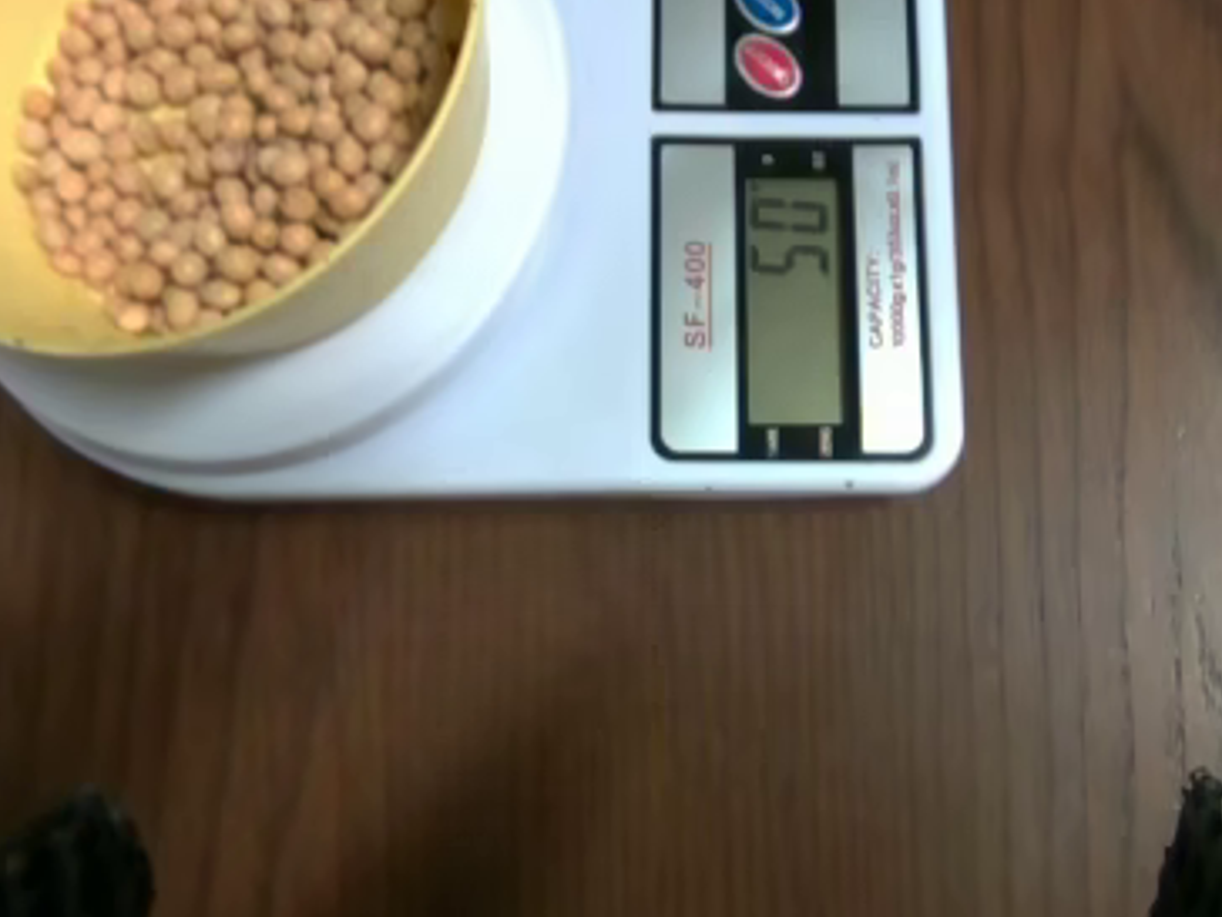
Prompt: Determine the length of the display. I need it in inches.
Response: 2.0 in

Prompt: Checking: how far is the display from my camera right now in inches?
Response: 8.7 in

Prompt: width check, the display vs 2 in: is it wider
Yes or no?
Response: no

Prompt: Guess how far the scale is from the lens. I need it in inches.
Response: 8.5 in

